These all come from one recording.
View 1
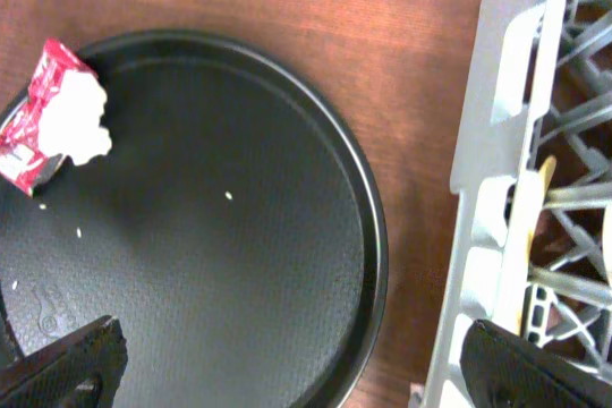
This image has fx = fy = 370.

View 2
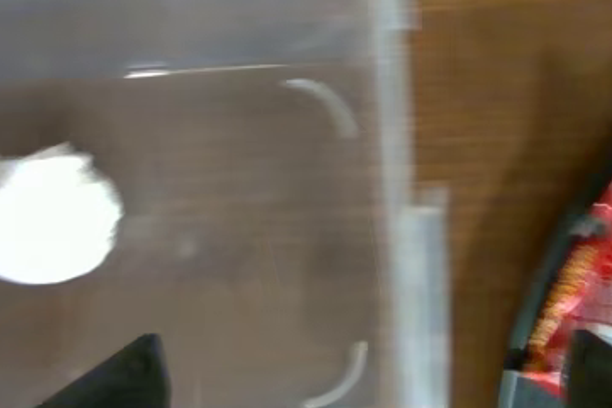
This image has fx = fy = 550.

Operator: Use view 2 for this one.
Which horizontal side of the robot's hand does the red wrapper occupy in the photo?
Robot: Right
